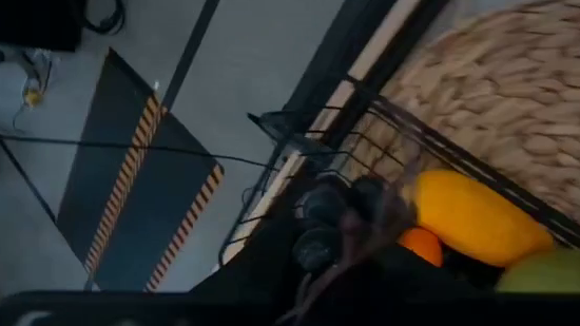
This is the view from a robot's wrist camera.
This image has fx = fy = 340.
> Based on this photo, what's the distance between the spot at (571, 26) and the spot at (51, 199), in metres? Answer in a sentence.
The distance of the spot at (571, 26) from the spot at (51, 199) is about 2.95 m.
> Please report the distance between the lens and the spot at (51, 199). Answer in metres. Answer in a sentence.
From the look of it, the spot at (51, 199) is 2.44 m from the camera.
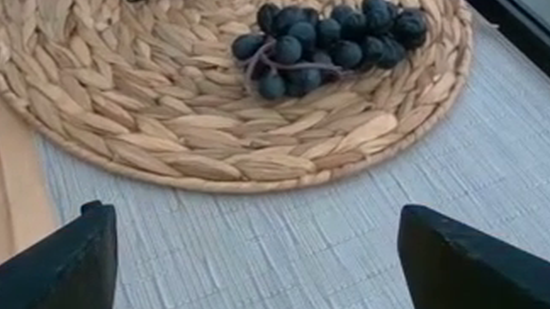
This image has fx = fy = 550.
> Based on this photo, what's the distance between the spot at (102, 240) and the spot at (41, 294), in metres? Answer in a sentence.
The distance of the spot at (102, 240) from the spot at (41, 294) is about 0.02 m.
> Please report the distance between the lens and the spot at (223, 58). Answer in metres. Answer in a sentence.
From the look of it, the spot at (223, 58) is 0.38 m from the camera.
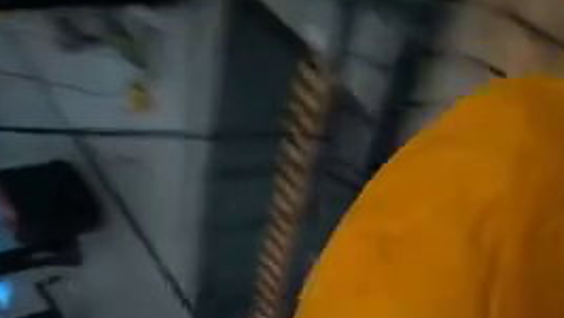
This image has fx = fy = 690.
> Based on this photo, what's the distance between the spot at (128, 45) and the spot at (204, 242), in metres? Answer in a sentence.
The distance of the spot at (128, 45) from the spot at (204, 242) is about 0.83 m.
> Please report the distance between the lens and the spot at (202, 155). Answer in metres. Answer in a sentence.
From the look of it, the spot at (202, 155) is 2.55 m from the camera.
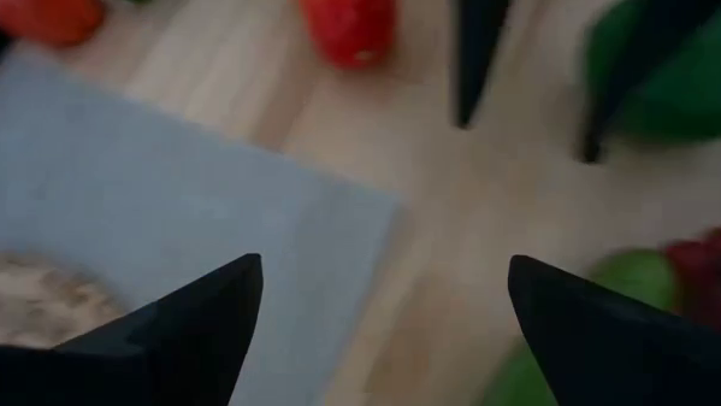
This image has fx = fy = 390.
> Based on this photo, what's the distance between the spot at (401, 28) and the spot at (200, 390), in metres? Answer in a sentence.
The distance of the spot at (401, 28) from the spot at (200, 390) is about 0.26 m.
> Please report the distance between the lens and the spot at (260, 41). Answer in metres. Answer in a sentence.
From the look of it, the spot at (260, 41) is 0.28 m from the camera.
